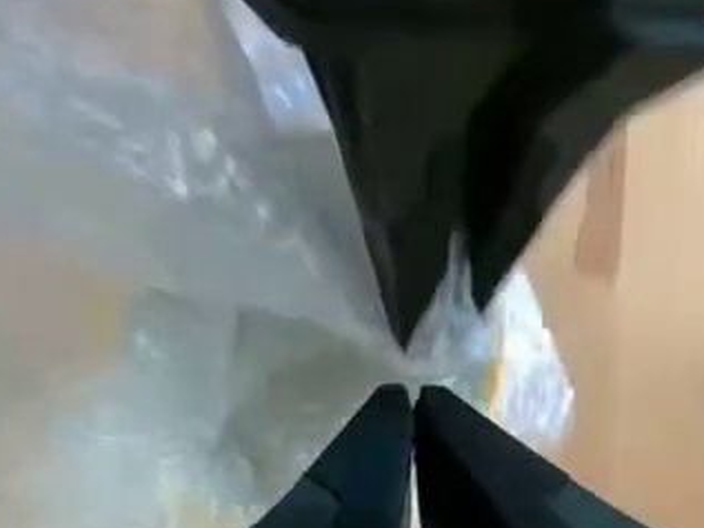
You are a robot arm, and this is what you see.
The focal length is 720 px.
From where the picture was taken, point x=629, y=80 is about 10.4cm away.
The range offset of point x=674, y=373 beyond point x=358, y=495 is 19.1cm.
Point x=662, y=114 has a depth from the camera of 27.8cm.
From the lens, point x=256, y=380 is about 22.3cm away.
Point x=700, y=353 is at a depth of 26.4cm.
The distance from the camera to point x=98, y=316 is 22.3cm.
